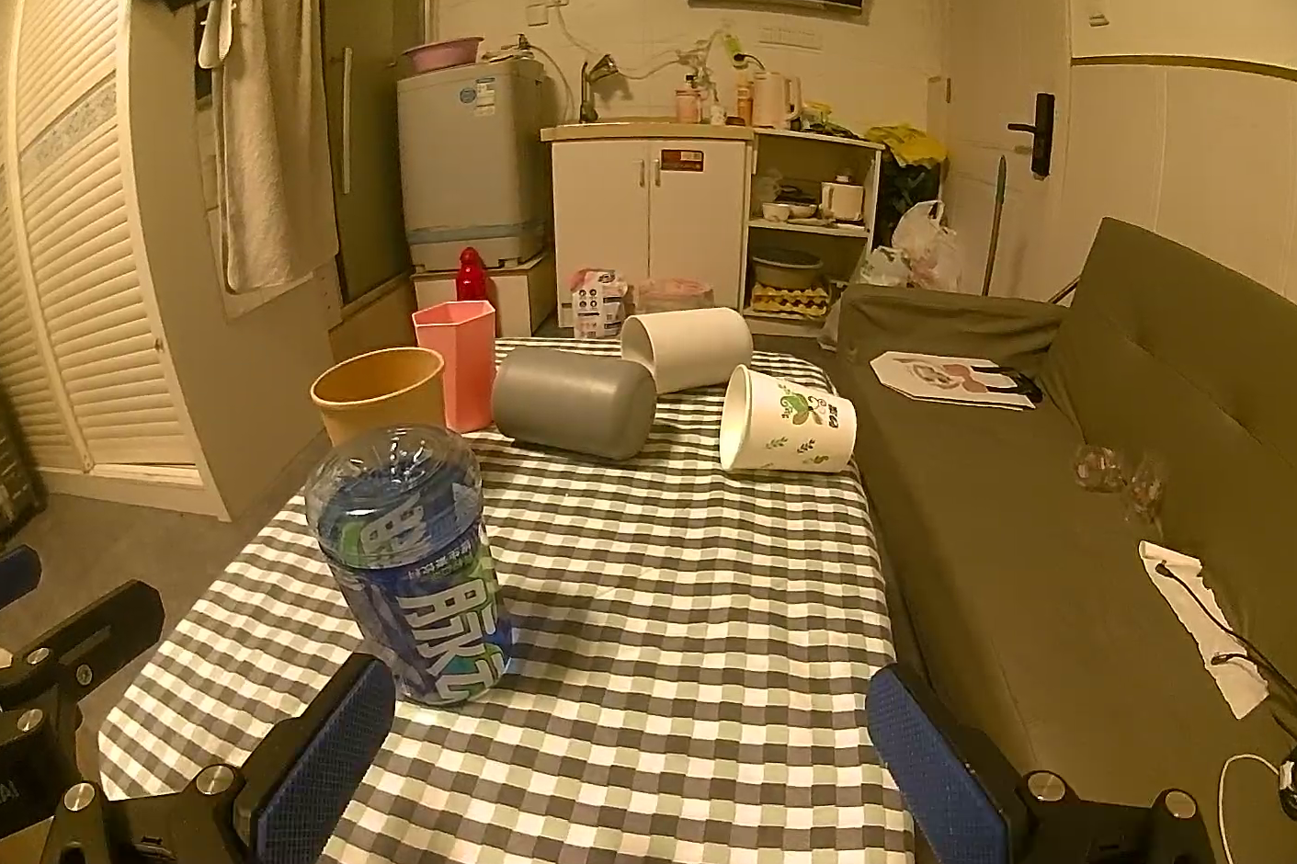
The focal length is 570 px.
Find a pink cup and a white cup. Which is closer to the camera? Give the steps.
Pink cup: pixel (457, 329), depth ≈ 38.4 cm
White cup: pixel (773, 421), depth ≈ 34.6 cm
Depths: 34.6 < 38.4
Closer to the camera: white cup
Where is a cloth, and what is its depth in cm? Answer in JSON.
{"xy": [651, 852], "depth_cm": 17.8}
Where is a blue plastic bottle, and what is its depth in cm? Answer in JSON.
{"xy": [395, 504], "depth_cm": 18.3}
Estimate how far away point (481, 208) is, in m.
1.802
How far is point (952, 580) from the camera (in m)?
0.584
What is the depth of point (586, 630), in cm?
27.3
